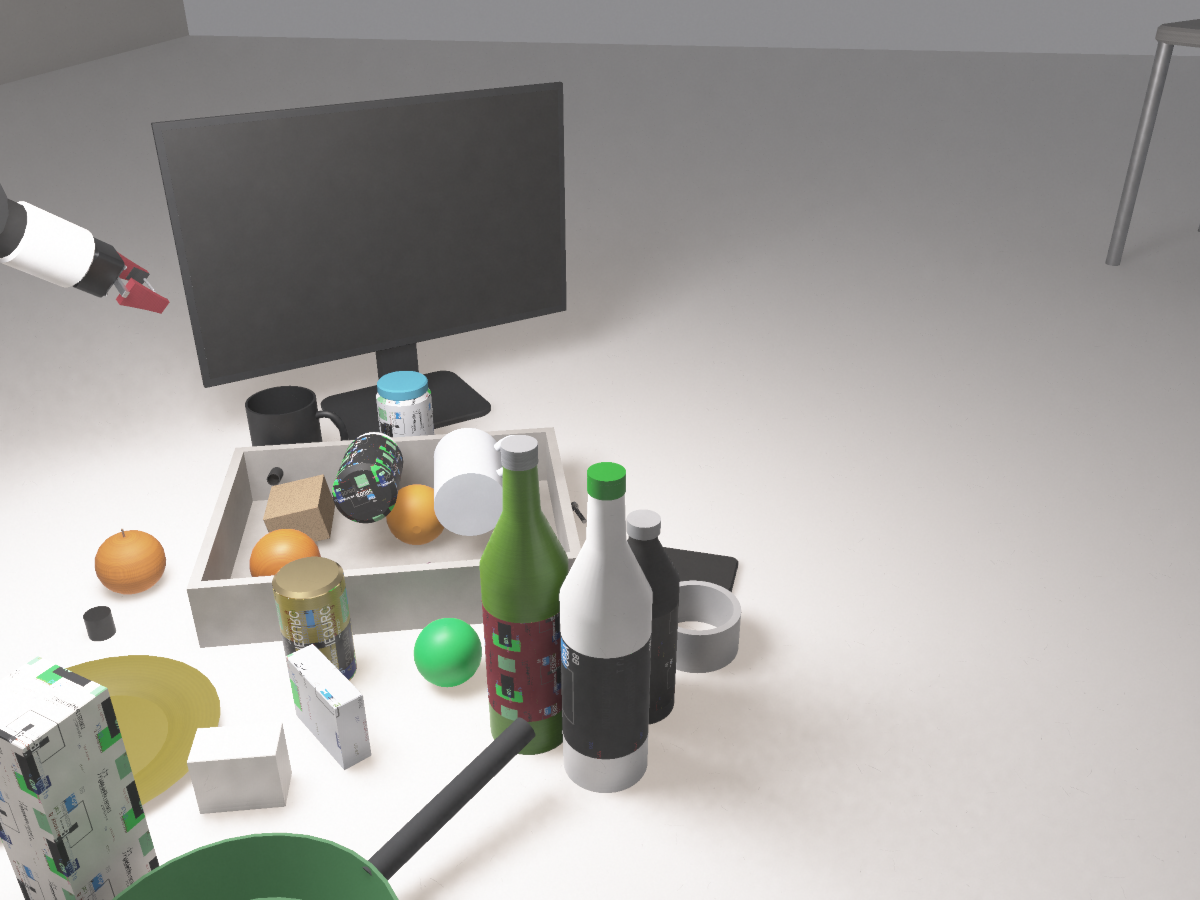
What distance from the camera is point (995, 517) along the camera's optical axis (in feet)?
4.278

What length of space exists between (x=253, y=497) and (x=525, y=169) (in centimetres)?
59.8

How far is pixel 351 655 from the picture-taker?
1027 mm

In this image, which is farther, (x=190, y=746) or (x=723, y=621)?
(x=723, y=621)

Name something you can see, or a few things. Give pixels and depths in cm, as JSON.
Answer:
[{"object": "bottle", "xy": [523, 605], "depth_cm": 86.9}, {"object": "box", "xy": [301, 507], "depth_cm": 121.8}]

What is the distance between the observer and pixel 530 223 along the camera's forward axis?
1546mm

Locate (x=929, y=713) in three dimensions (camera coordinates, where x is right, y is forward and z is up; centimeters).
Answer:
(31.4, 99.7, -25.1)

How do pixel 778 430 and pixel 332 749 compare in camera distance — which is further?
pixel 778 430

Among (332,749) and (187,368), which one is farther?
(187,368)

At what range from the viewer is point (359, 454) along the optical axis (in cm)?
118.6

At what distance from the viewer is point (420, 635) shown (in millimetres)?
1013

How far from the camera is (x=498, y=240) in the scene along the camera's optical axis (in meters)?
1.530

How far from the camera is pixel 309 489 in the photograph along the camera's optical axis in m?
1.252

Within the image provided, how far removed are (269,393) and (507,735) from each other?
69.3cm

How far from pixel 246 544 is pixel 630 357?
73.4cm

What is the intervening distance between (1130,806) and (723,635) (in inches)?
14.98

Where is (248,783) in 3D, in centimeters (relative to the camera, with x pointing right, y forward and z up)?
(-29.5, 87.9, -28.0)

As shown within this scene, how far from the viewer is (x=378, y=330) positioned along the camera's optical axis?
148.9cm
